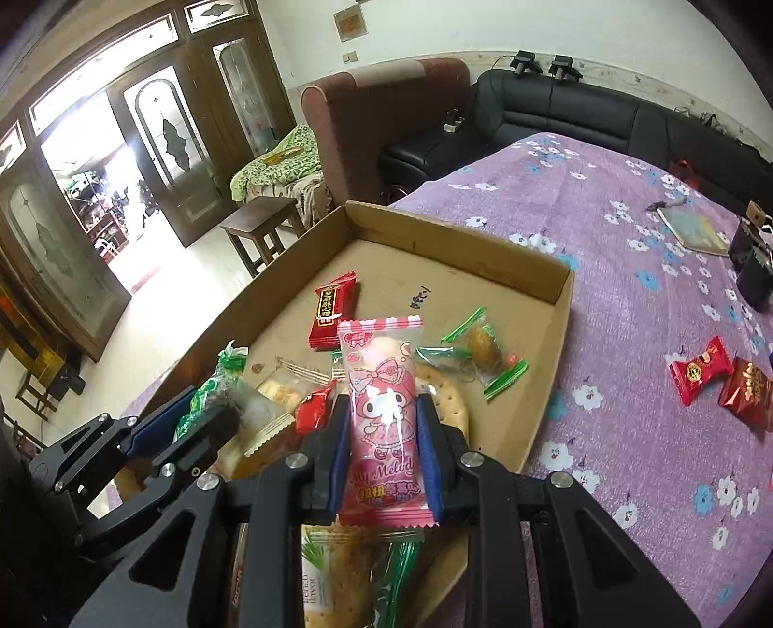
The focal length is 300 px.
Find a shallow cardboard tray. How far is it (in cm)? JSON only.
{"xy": [464, 251], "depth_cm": 21.7}
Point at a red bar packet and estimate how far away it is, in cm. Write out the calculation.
Position in the image: (334, 309)
Edge pixels: (317, 308), (353, 314)
Size in the image = √((353 - 317)² + (314 - 308)²) = 36 px
True size ≈ 2.6 cm
Depth = focal length × true size / size in the image = 300 × 2.6 / 36 = 21.7 cm
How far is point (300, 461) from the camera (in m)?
0.077
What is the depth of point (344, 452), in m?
0.089
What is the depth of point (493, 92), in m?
1.032
